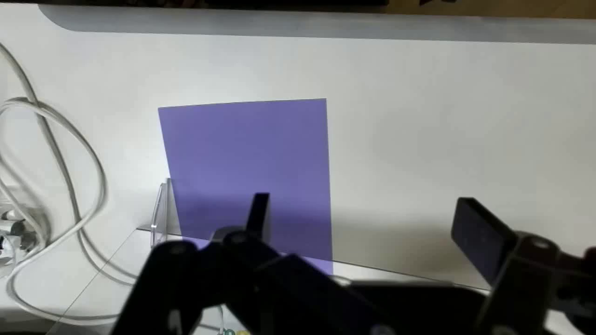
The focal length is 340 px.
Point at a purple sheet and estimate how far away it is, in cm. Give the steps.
Position in the image: (251, 153)
Endpoints: (173, 186), (329, 180)
Span in the image = √((329 − 173)² + (186 − 180)²) = 156 px
Actual span ≈ 25.9 cm
Distance from the camera = focal length × actual span ÷ span in the image = 340 × 25.9 ÷ 156 = 56.4 cm
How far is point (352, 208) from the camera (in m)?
0.58
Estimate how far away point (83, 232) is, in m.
0.59
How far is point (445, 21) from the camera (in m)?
0.49
